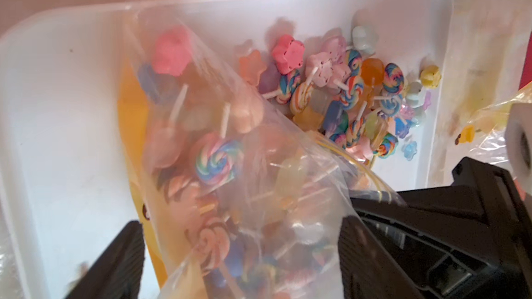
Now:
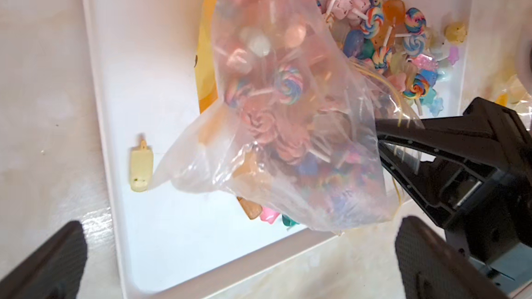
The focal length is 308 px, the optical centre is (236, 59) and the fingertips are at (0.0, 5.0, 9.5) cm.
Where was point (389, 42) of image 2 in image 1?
[366, 111]
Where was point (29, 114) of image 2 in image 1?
out of view
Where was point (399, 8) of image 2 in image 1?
[377, 68]
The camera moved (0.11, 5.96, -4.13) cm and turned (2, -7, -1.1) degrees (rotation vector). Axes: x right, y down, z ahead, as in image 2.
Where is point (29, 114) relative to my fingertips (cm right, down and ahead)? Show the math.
Same point in image 1: out of view, so can't triangulate
Estimated depth ≈ 18.4 cm
Right of the camera ≈ -12.4 cm
Down from the camera ≈ 3.1 cm
From the fingertips = (right, down, depth) - fingertips = (-12.4, 3.1, 18.4) - (0.0, 5.0, 9.5) = (-12.4, -1.9, 8.9) cm
Would the fingertips close on that exact spot? no
